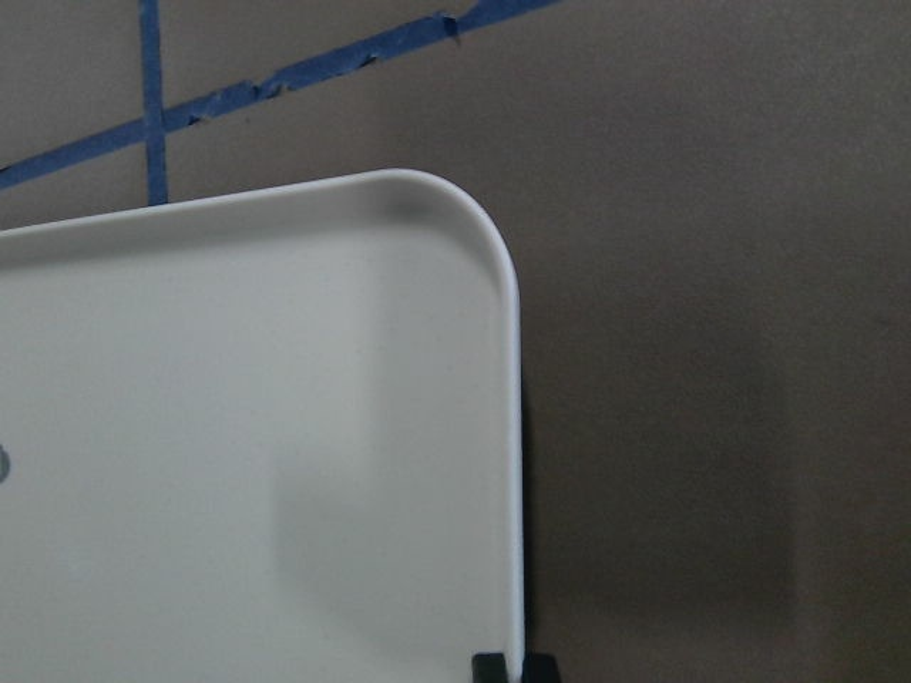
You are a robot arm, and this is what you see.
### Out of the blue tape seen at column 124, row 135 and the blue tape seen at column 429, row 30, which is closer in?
blue tape seen at column 429, row 30

